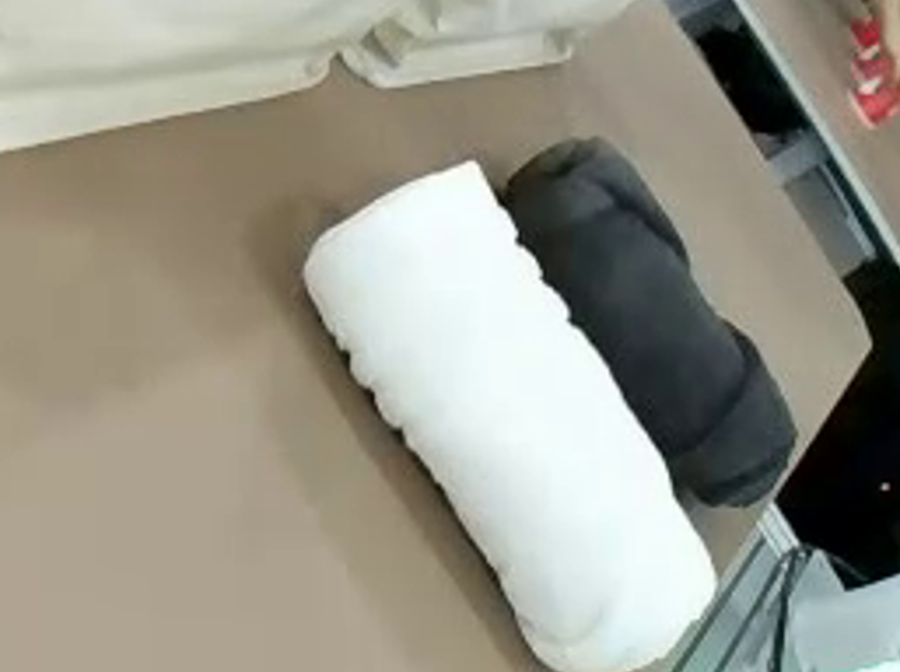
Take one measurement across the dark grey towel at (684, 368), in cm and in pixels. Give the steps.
Physical size: about 21.8 cm
Edges: (547, 148), (766, 498)
Size in the image = sqrt((766 - 547)^2 + (498 - 148)^2) = 413 px
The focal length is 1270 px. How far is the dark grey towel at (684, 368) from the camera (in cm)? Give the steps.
Depth = focal length * physical size / size in the image = 1270 * 21.8 / 413 = 67.0 cm
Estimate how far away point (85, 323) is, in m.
0.407
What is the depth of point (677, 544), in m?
0.501
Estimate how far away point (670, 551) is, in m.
0.497
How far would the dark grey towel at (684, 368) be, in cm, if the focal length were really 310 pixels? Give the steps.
Depth = focal length * physical size / size in the image = 310 * 21.8 / 413 = 16.4 cm
